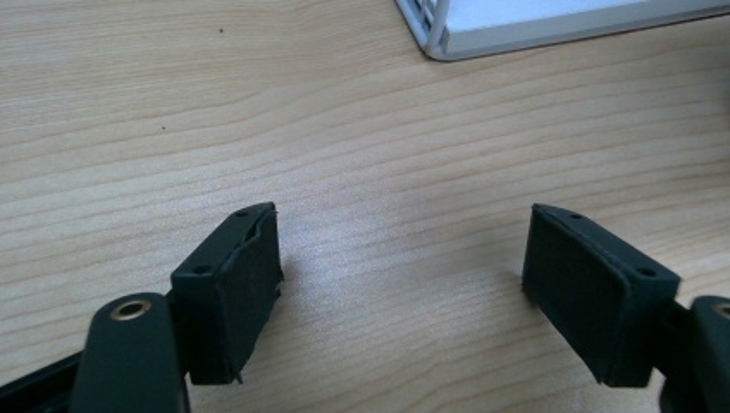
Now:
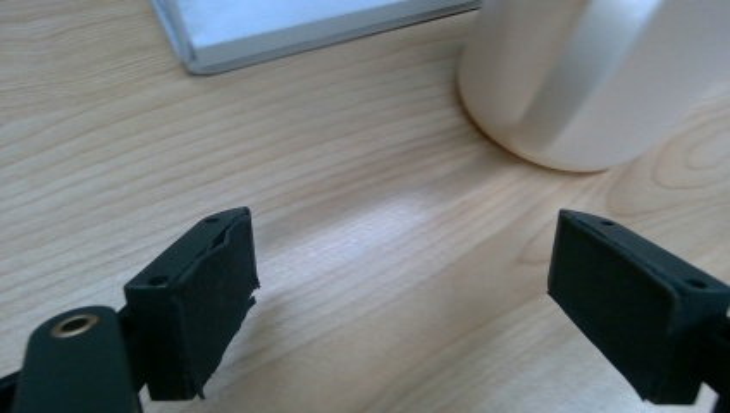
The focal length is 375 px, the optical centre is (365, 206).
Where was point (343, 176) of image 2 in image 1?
[602, 195]
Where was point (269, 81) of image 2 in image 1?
[510, 75]
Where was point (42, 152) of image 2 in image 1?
[294, 122]
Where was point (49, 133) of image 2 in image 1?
[299, 104]
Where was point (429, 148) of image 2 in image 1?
[708, 178]
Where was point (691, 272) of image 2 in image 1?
on the gripper
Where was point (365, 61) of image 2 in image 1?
[617, 63]
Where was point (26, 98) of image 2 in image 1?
[279, 68]
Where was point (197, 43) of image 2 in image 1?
[452, 27]
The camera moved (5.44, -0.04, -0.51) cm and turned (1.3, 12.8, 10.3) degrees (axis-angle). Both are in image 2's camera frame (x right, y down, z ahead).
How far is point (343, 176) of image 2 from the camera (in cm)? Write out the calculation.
In image 1: (602, 195)
Lens distortion: small
Without the rotation = (602, 195) rotated by (-1.3, -12.8, -10.3) degrees = (494, 173)
Parallax in x = 494 - 343 = 151 px
Pixels from centre = 494 - 365 = 129 px
Depth = (focal length × move right - pixels from centre × move ahead) / parallax = (375 × 5.44 - 129 × (-0.51)) / 151 = (2040 - (-65.79)) / 151 = 2105.79 / 151 = 13.9 cm
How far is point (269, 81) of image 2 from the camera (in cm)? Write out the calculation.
In image 1: (510, 75)
Lens distortion: small
Without the rotation = (510, 75) rotated by (-1.3, -12.8, -10.3) degrees = (397, 76)
Parallax in x = 397 - 269 = 128 px
Pixels from centre = 397 - 365 = 32 px
Depth = (focal length × move right - pixels from centre × move ahead) / parallax = (375 × 5.44 - 32 × (-0.51)) / 128 = (2040 - (-16.32)) / 128 = 2056.32 / 128 = 16.1 cm
